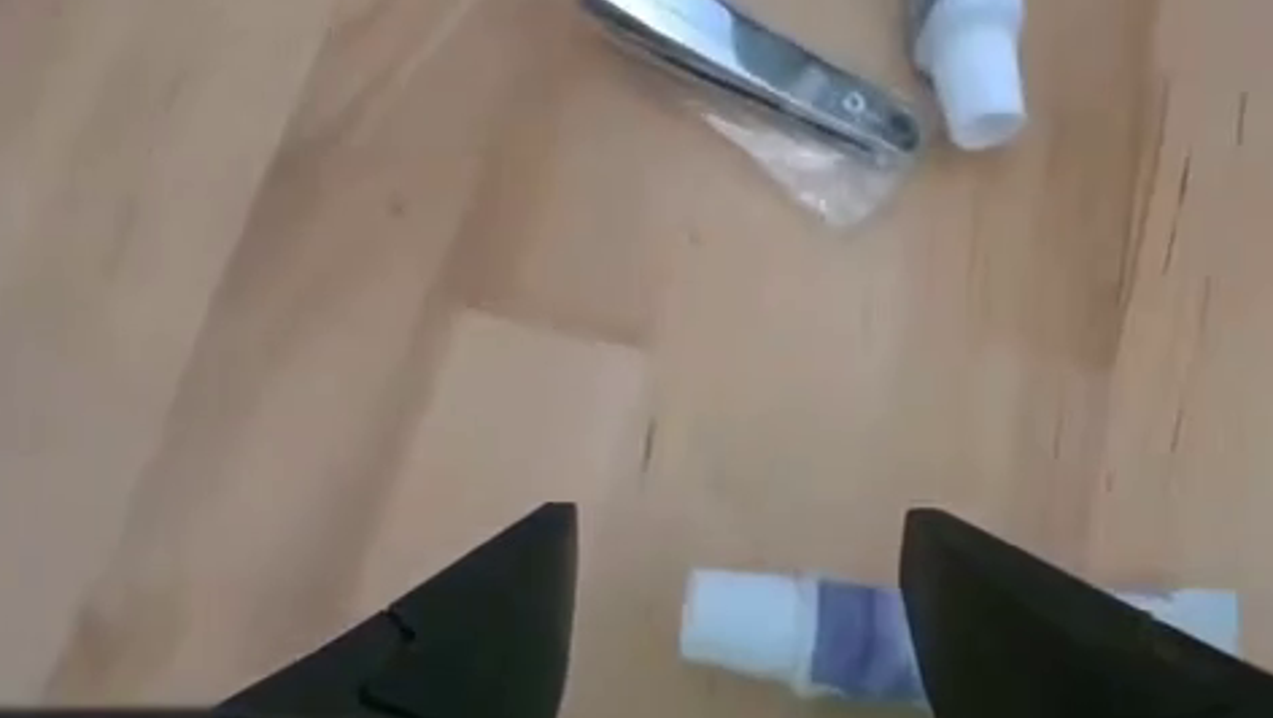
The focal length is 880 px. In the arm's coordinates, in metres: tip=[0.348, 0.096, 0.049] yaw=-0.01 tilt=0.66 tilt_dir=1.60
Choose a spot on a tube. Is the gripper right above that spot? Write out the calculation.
Tube: at (859, 638)
Going straight down, the gripper lands at: (746, 568)
Offset right in the picture ≈ 0.018 m
Offset up in the picture ≈ -0.011 m
Picture right, in the arm's axes = (cos(yaw), sin(yaw)) = (cos(-0.01), sin(-0.01)) = (1.000, -0.010)
Picture up, in the arm's axes = (-sin(yaw), cos(yaw)) = (0.010, 1.000)
Move = offset right · picture right + offset up · picture up = 0.018 · (1.000, -0.010) + (-0.011) · (0.010, 1.000) = (0.018, -0.011) m
Target = tip + move = (0.348, 0.096) + (0.018, -0.011) = (0.366, 0.085) m
Distance to move = √(0.018² + (-0.011)²) = 0.021 m
Lined up (within 0.02 m)? 0.021 ≥ 0.02, so no
